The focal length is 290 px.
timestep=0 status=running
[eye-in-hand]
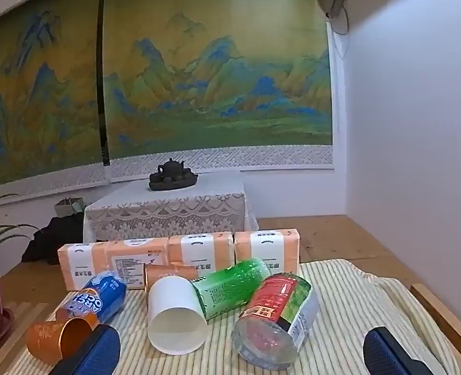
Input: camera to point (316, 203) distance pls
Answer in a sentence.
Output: By my estimate, point (316, 203) is 1.85 metres from the camera.
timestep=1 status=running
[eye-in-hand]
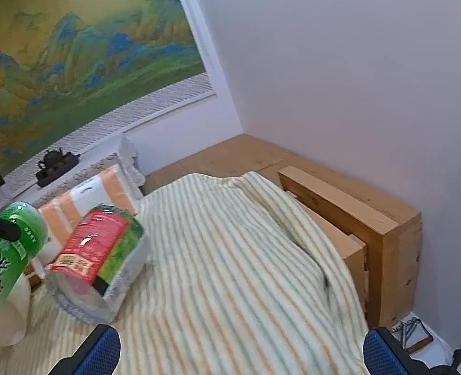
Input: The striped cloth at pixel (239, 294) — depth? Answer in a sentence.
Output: The camera is separated from the striped cloth at pixel (239, 294) by 0.22 metres.
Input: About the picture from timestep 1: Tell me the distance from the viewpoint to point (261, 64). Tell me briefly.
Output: Looking through the camera, point (261, 64) is about 1.25 metres away.
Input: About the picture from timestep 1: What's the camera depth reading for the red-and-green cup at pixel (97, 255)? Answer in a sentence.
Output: From where the picture was taken, the red-and-green cup at pixel (97, 255) is about 0.23 metres away.
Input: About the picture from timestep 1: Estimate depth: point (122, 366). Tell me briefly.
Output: Point (122, 366) appears at a camera distance of 0.19 metres.
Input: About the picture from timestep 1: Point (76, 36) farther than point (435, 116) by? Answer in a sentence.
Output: Point (76, 36) is farther from the camera than point (435, 116) by 0.84 metres.
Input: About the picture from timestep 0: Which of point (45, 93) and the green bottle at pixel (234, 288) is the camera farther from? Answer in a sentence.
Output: Between point (45, 93) and the green bottle at pixel (234, 288), the greater distance from the camera belongs to point (45, 93).
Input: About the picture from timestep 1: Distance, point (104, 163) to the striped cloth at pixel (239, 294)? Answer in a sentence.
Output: Going straight from point (104, 163) to the striped cloth at pixel (239, 294) covers 0.96 metres.
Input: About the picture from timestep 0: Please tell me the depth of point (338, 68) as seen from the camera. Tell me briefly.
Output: Looking through the camera, point (338, 68) is about 1.70 metres away.
